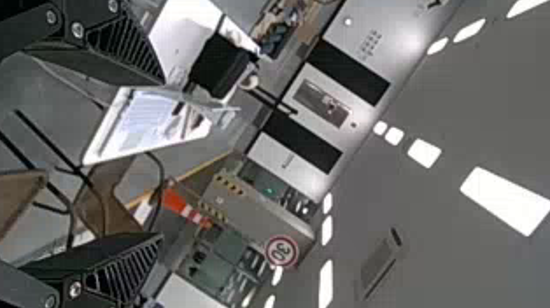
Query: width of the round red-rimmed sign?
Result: 1.5 feet.
